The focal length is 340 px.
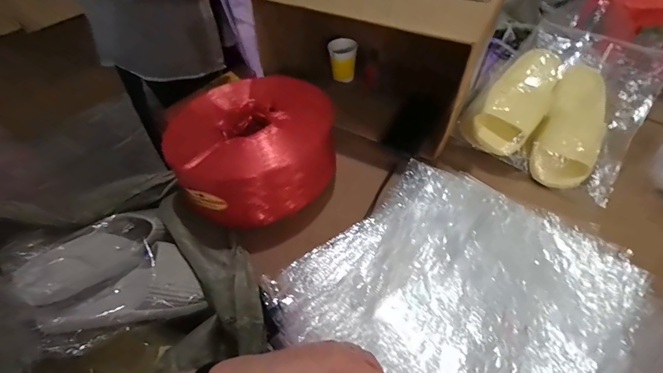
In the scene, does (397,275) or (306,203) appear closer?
(397,275)

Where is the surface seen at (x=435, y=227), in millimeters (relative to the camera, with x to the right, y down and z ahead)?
(161, 64, 528)

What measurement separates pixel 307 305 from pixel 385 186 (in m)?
0.271

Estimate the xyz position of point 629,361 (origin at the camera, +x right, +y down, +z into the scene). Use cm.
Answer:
(37.3, 21.9, 42.5)

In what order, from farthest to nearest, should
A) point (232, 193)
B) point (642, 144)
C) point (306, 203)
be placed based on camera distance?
point (642, 144), point (306, 203), point (232, 193)

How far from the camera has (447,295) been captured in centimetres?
46.9

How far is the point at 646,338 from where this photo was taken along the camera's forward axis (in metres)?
0.440

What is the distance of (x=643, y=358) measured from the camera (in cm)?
42.7

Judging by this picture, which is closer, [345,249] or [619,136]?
[345,249]

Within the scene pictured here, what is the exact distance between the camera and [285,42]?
741 millimetres

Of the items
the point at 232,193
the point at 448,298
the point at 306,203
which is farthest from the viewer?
the point at 306,203

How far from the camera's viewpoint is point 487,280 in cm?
47.8

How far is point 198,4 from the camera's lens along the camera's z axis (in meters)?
0.773

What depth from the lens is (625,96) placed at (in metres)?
0.633

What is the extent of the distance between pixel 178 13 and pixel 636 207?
0.979 meters

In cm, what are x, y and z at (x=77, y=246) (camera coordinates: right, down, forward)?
(-39.2, 9.3, 52.4)

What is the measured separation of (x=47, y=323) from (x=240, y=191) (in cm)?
29.4

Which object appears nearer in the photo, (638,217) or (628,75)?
(638,217)

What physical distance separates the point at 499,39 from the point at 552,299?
0.729 meters

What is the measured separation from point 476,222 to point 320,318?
0.281 m

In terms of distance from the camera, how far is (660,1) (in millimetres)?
1540

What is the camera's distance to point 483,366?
0.407 m

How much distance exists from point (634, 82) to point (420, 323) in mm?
628
